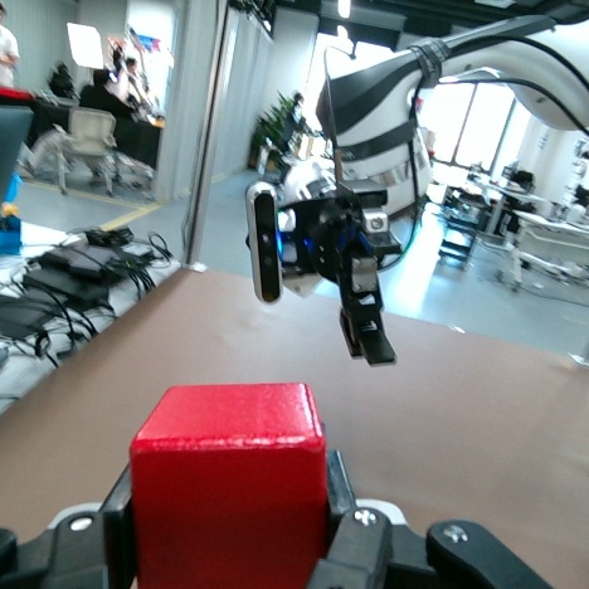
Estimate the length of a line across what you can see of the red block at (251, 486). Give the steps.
Actual span: about 4.9 cm
Edges: (132, 486), (325, 486)
Span in the image = 325 - 132 = 193 px
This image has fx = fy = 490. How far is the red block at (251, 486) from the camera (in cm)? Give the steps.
Depth = focal length * actual span / span in the image = 490 * 4.9 / 193 = 12.4 cm
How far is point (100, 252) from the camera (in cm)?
123.4
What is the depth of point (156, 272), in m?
1.318
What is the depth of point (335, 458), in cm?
15.2
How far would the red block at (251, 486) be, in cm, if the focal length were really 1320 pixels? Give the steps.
Depth = focal length * actual span / span in the image = 1320 * 4.9 / 193 = 33.5 cm
